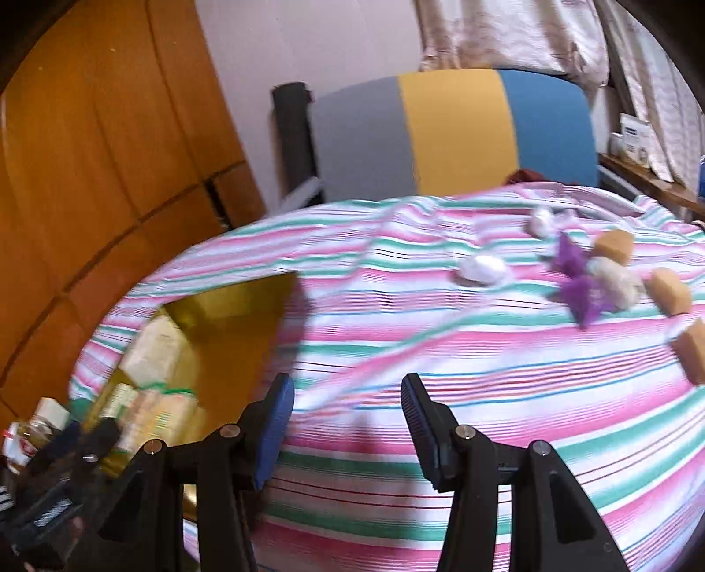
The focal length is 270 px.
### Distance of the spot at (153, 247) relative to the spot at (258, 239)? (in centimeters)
56.8 centimetres

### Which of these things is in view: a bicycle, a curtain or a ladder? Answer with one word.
Curtain

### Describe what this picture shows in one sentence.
Two black gripper jaws reach over a striped cloth with an open gold box on the left and tan blocks, purple pieces and whitish lumps on the right.

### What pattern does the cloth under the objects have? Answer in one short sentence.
It has pink, green, white and thin blue stripes.

